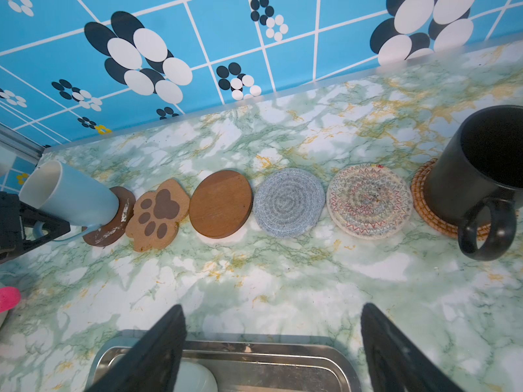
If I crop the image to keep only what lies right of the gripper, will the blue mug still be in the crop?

no

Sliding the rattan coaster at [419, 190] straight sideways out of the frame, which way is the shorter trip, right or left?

right

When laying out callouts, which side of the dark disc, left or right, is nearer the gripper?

right

